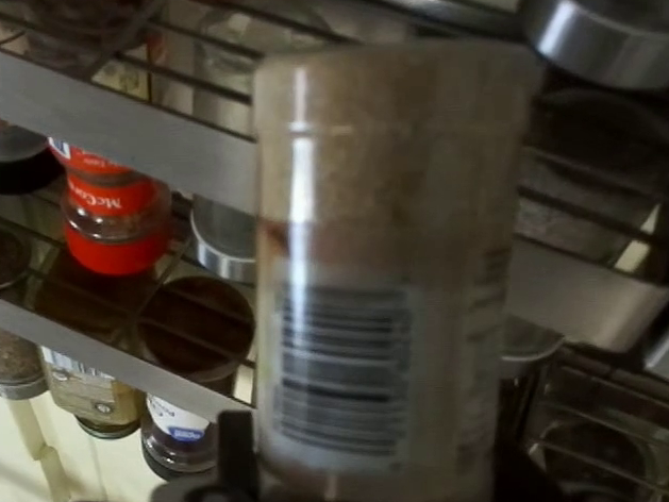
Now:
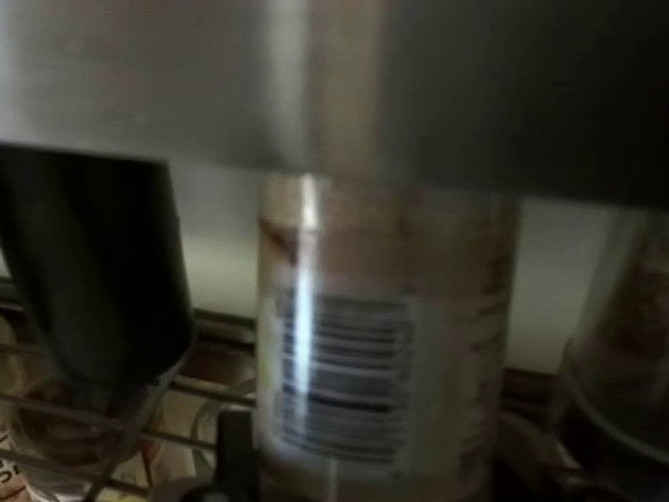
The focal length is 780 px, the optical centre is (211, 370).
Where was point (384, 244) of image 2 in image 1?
moved
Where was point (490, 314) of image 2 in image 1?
on the gripper
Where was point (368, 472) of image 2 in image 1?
moved
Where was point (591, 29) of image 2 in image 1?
out of view
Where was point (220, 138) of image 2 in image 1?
out of view
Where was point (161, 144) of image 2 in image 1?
out of view
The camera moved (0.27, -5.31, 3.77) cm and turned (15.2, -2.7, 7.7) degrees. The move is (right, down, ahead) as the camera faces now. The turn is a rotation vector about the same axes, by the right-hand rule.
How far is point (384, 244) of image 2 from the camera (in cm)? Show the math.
Same point in image 1: it moved, so can't triangulate
Depth by eye ≈ 10.7 cm
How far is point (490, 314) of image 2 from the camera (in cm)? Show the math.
Same point in image 1: it moves with the camera, so can't triangulate
Depth by eye ≈ 11.6 cm
